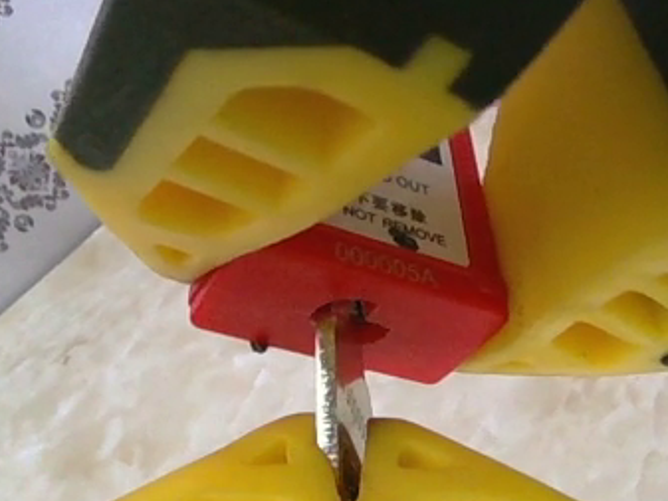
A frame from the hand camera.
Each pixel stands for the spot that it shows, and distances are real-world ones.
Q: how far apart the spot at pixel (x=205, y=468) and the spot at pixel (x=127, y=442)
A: roughly 0.375m
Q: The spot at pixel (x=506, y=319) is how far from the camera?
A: roughly 0.101m
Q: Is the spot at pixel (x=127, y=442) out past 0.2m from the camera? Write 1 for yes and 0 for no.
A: 1
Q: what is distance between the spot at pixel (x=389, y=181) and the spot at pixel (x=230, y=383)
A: roughly 0.331m
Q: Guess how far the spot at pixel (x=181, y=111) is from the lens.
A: roughly 0.060m
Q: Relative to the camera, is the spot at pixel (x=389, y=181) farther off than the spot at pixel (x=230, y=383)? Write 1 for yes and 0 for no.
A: 0
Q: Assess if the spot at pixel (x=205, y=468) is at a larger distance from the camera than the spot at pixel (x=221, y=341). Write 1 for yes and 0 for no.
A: 0
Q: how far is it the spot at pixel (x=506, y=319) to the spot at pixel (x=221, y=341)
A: roughly 0.363m
